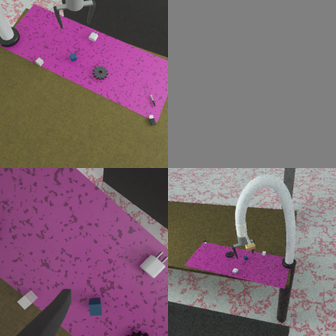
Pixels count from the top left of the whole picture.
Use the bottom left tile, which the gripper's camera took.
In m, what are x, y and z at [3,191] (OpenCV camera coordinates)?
(-0.145, -0.111, 0.212)

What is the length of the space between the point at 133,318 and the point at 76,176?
0.934 ft

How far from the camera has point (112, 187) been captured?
848 millimetres

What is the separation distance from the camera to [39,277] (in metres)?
0.225

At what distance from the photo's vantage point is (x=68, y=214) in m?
0.202

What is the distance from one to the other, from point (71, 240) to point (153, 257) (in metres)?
0.145

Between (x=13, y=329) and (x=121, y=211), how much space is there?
0.327 meters

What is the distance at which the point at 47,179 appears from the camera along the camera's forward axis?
0.199 m

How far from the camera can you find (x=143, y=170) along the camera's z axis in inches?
20.09

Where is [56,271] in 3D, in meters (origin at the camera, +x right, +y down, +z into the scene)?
(-0.052, 0.038, 0.218)

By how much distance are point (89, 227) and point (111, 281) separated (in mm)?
110

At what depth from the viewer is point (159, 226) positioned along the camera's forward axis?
2.803ft

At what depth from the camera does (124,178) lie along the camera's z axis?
654 mm

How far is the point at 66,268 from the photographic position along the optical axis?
0.215m

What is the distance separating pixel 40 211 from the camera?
0.681 feet

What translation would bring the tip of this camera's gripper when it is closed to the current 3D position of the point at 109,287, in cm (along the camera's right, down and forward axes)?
(1.5, 2.7, 11.1)

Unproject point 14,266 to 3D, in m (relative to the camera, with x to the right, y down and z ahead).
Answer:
(-0.137, 0.029, 0.229)

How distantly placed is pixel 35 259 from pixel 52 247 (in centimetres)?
4.4

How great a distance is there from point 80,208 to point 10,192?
13.1cm
